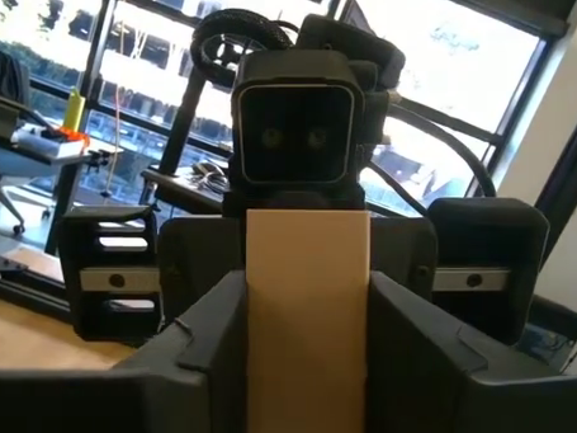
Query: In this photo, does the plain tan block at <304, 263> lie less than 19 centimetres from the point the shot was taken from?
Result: yes
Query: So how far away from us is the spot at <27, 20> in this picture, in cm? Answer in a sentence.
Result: From where the picture was taken, the spot at <27, 20> is about 309.5 centimetres away.
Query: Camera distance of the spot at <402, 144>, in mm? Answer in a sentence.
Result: In camera coordinates, the spot at <402, 144> has a depth of 3450 millimetres.
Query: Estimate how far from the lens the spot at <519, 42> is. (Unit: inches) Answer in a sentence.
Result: The distance from the camera to the spot at <519, 42> is 126.4 inches.
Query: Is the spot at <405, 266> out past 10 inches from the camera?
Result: no
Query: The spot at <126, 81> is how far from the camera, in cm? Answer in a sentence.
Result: The z-distance from the camera to the spot at <126, 81> is 322.5 centimetres.
